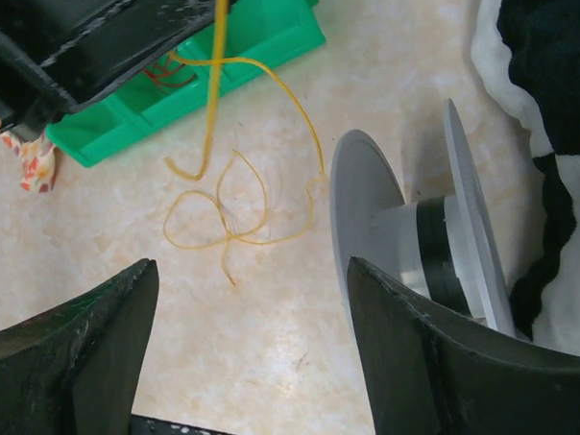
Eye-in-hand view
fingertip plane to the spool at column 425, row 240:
0.064 m
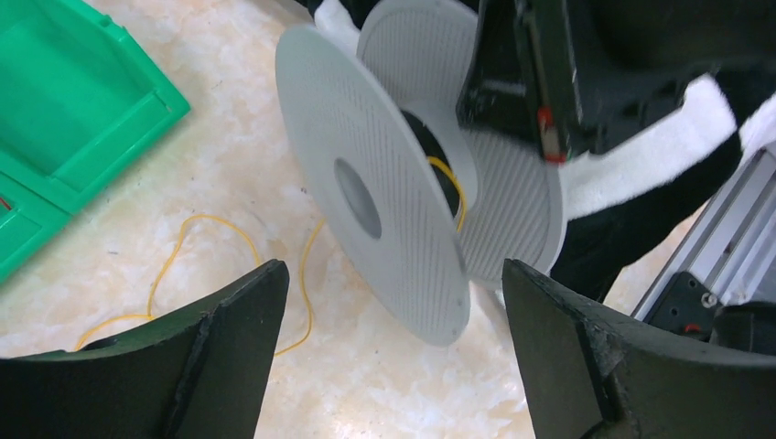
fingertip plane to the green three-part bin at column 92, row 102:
0.210 m
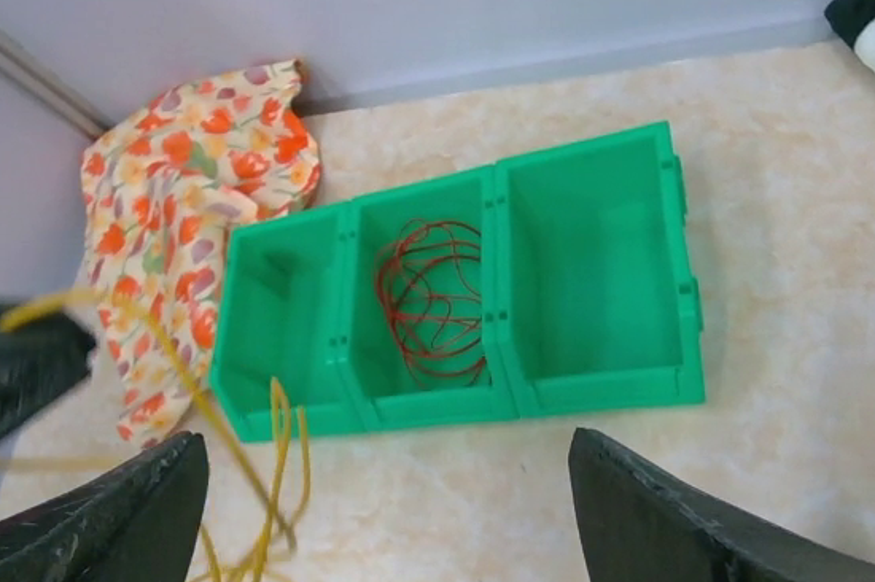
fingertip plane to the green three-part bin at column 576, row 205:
0.344 m
